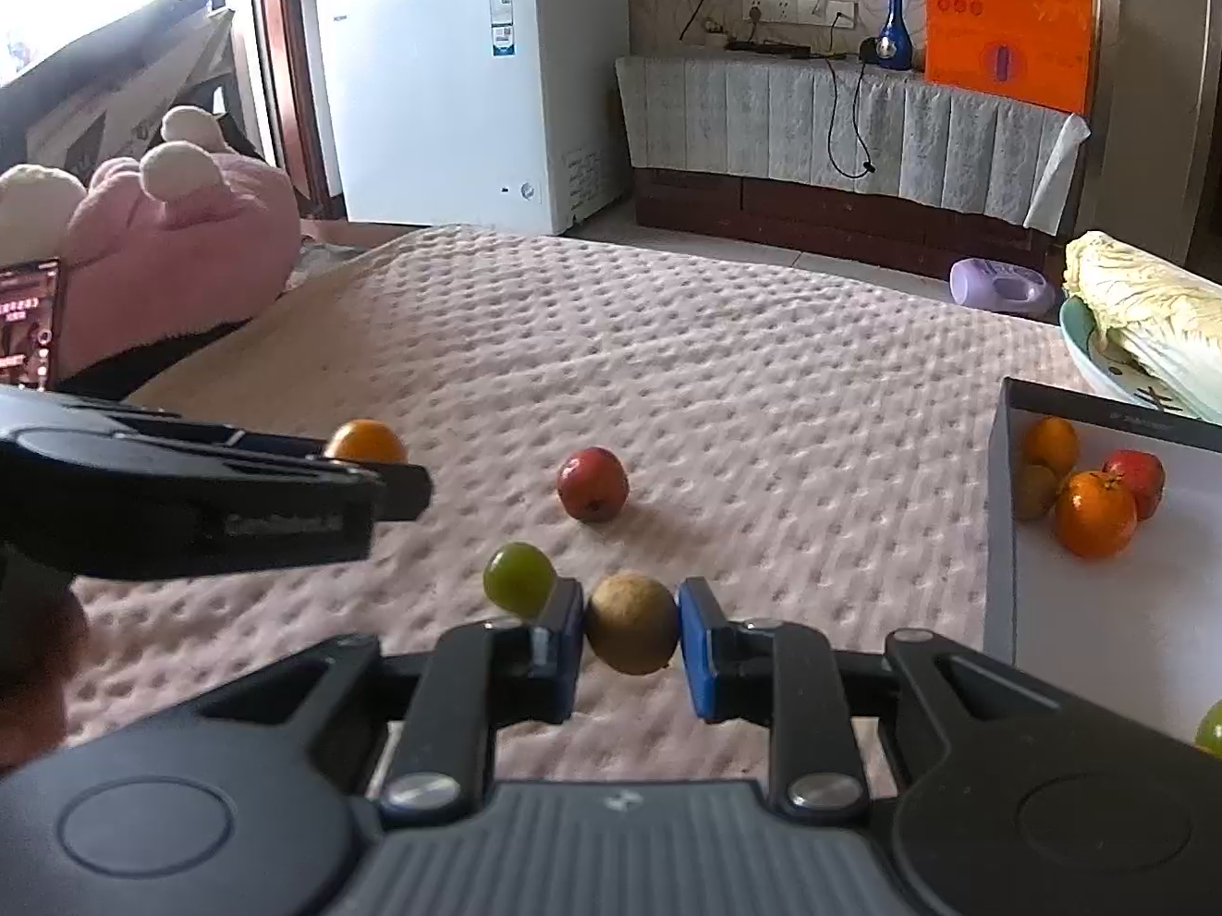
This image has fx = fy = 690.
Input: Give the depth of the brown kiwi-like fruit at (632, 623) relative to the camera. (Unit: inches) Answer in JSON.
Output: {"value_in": 5.1}
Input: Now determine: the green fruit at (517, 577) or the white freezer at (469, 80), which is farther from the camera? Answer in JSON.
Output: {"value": "white freezer"}
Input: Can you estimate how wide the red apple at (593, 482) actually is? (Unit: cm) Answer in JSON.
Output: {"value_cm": 3.1}
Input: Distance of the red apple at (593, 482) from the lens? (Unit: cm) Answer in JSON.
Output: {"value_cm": 29.0}
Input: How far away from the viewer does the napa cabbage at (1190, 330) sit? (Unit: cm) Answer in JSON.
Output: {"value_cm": 31.2}
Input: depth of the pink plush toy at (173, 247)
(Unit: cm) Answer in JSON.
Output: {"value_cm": 39.8}
